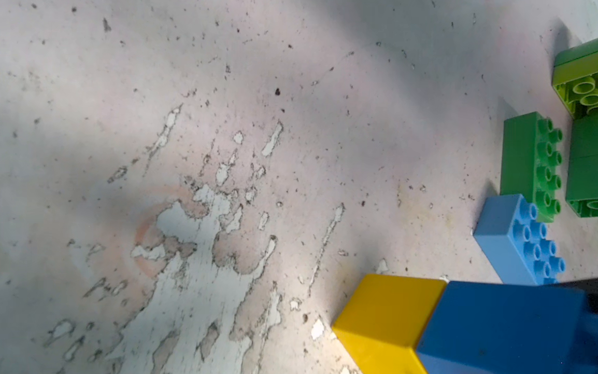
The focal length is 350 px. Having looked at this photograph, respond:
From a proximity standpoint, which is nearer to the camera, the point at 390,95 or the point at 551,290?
the point at 551,290

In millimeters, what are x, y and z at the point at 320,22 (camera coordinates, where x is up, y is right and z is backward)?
(70, 8, -167)

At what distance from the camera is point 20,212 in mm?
85

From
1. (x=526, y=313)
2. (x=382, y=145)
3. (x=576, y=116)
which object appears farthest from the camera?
(x=576, y=116)

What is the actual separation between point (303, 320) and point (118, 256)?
78 mm

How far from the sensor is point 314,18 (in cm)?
16.5

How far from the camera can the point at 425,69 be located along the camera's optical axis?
0.217 metres

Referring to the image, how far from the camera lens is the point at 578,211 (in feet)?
1.117

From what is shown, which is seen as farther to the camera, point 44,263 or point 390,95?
point 390,95

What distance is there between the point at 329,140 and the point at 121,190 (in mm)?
93

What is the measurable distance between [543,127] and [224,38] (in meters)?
0.223

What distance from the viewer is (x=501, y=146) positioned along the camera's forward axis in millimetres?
266

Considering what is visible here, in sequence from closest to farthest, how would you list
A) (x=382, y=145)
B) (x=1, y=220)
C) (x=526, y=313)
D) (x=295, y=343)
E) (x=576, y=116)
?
(x=1, y=220) < (x=526, y=313) < (x=295, y=343) < (x=382, y=145) < (x=576, y=116)

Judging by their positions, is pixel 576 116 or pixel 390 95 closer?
pixel 390 95

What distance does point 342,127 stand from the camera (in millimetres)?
169

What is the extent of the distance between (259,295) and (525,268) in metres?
0.179

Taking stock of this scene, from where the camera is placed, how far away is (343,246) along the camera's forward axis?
0.527ft

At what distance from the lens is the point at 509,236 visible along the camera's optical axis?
220 mm

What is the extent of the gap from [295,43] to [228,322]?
11.2 cm

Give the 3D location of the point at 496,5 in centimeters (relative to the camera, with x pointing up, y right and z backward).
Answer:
(12.0, 13.8, -28.3)

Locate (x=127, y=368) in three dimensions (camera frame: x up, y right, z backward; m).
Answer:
(-0.052, -0.053, -0.098)

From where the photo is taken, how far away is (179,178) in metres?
0.116

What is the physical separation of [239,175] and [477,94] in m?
0.190
